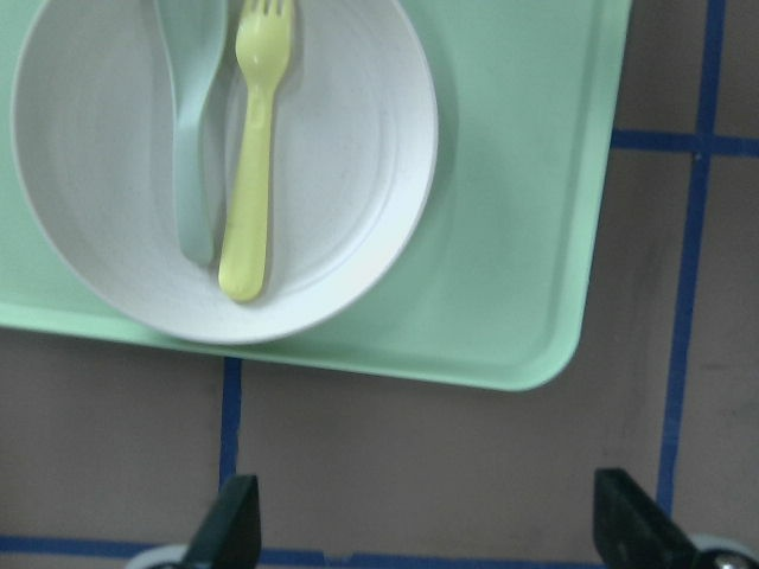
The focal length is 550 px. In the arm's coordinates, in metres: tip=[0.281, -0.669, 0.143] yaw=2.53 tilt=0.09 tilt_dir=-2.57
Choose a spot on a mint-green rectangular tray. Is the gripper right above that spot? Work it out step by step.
Mint-green rectangular tray: pixel (478, 307)
Where the gripper would land: (397, 388)
Error right in the picture ≈ 0.043 m
Error up in the picture ≈ 0.043 m
Picture right, in the arm's axes = (cos(yaw), sin(yaw)) = (cos(2.53), sin(2.53)) = (-0.819, 0.574)
Picture up, in the arm's axes = (-sin(yaw), cos(yaw)) = (-0.574, -0.819)
Move = error right × picture right + error up × picture up = 0.043 × (-0.819, 0.574) + 0.043 × (-0.574, -0.819) = (-0.060, -0.011) m
New position = tip + move = (0.281, -0.669) + (-0.060, -0.011) = (0.221, -0.680) m
Length of the move = √((-0.060)² + (-0.011)²) = 0.061 m
Lined up (within 0.02 m)? 0.061 ≥ 0.02, so no
